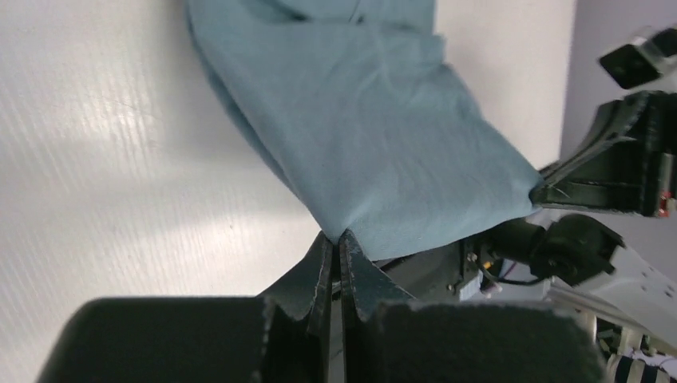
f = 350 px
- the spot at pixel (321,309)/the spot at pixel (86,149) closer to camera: The spot at pixel (321,309)
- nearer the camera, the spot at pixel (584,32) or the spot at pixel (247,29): The spot at pixel (247,29)
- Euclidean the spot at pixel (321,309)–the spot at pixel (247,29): 0.210 meters
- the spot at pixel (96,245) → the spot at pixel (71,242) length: 0.012 meters
